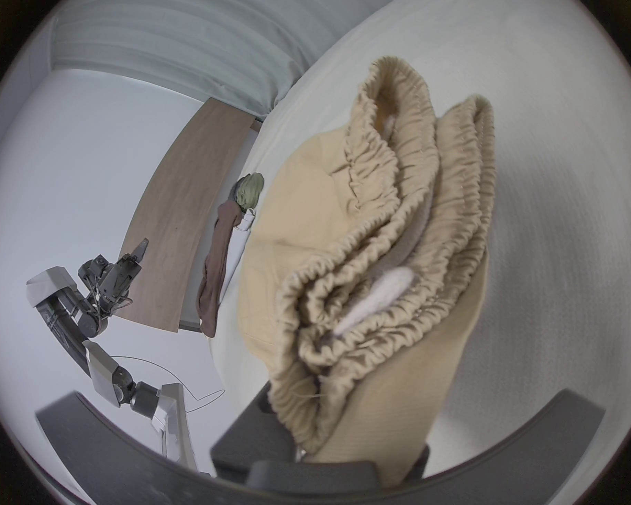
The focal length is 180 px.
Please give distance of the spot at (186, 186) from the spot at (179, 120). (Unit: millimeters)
About 567 millimeters apart.
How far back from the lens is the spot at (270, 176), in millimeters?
Close to 414 millimeters.
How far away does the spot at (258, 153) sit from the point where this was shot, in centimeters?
68.5 centimeters, roughly.
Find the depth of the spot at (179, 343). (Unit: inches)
Its depth is about 29.0 inches.
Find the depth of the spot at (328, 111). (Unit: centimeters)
About 25.5 centimeters.
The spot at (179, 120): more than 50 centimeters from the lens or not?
Yes
